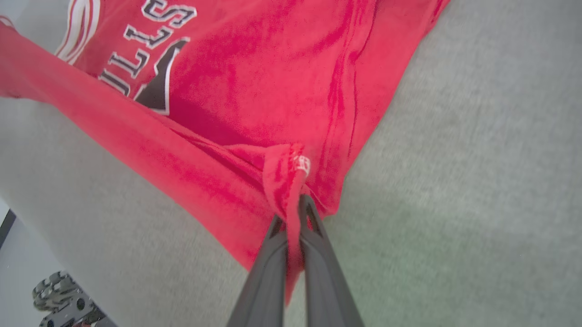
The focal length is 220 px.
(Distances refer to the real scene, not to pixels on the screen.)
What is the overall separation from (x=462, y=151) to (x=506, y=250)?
6.2cm

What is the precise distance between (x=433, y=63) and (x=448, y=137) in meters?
0.057

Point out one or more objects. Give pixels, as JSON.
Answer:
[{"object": "small hem tag", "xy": [302, 164]}]

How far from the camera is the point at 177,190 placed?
16.7 centimetres

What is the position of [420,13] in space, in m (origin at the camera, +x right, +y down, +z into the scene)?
(0.093, -0.106, 0.155)

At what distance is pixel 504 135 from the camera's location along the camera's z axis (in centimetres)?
13.7

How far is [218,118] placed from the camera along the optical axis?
177 millimetres

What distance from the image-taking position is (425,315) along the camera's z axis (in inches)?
4.98

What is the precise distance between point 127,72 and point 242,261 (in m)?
0.207

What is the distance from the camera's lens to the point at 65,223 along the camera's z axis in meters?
0.229

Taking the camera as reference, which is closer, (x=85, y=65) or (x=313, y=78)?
(x=313, y=78)

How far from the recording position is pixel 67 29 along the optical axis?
0.957ft

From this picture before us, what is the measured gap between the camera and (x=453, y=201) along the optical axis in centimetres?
13.4

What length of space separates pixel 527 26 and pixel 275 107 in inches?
7.70

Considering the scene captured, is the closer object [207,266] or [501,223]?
[501,223]

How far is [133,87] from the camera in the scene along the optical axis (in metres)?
0.205

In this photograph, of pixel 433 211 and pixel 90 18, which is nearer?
pixel 433 211

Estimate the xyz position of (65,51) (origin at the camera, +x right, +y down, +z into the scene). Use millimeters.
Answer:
(-288, -144, 274)
